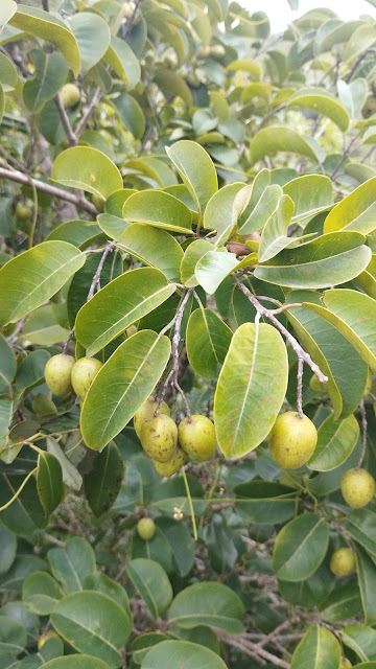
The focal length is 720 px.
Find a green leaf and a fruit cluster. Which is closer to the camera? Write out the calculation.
Green leaf: pixel (250, 389), depth ≈ 34.8 cm
Fruit cluster: pixel (172, 437), depth ≈ 39.4 cm
Comparison: 34.8 < 39.4
Answer: green leaf
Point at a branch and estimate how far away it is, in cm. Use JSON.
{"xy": [282, 330], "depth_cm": 36.6}
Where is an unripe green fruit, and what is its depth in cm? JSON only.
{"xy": [292, 440], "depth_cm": 37.3}
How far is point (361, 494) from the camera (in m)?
0.494
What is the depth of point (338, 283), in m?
0.379
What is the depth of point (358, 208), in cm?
40.7
